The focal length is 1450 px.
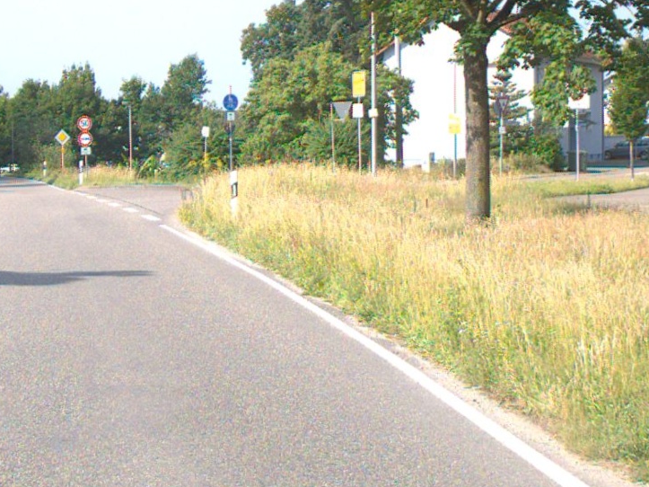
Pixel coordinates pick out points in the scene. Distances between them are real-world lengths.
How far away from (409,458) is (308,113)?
55545 millimetres

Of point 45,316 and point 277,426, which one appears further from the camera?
point 45,316

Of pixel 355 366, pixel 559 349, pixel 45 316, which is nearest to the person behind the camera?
pixel 559 349

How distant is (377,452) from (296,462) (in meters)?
0.43

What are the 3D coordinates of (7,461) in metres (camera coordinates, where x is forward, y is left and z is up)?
(6.65, 1.46, -0.96)

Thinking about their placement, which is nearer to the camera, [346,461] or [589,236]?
[346,461]

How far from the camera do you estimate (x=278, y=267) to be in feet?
56.6

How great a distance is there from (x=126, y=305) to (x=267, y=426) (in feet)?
17.5

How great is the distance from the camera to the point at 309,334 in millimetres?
11237

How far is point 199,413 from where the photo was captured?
794 cm

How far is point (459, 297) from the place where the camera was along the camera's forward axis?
1090 centimetres

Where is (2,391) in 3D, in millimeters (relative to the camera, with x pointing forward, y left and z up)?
(8506, 1908, -838)

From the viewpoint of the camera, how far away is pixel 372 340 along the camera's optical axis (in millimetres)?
11025

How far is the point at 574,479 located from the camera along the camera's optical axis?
22.1 feet

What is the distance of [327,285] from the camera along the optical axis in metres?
15.1

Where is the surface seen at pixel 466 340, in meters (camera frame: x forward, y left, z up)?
(10.22, -0.97, -0.63)

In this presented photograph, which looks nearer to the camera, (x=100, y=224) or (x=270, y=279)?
(x=270, y=279)

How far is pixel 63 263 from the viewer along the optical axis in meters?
17.2

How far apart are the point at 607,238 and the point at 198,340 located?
19.7 ft

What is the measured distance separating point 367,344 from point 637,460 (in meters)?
3.81

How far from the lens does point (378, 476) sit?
21.8 ft

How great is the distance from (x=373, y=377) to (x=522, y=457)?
2317mm

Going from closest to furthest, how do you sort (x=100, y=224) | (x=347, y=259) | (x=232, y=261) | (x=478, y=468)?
(x=478, y=468) → (x=347, y=259) → (x=232, y=261) → (x=100, y=224)
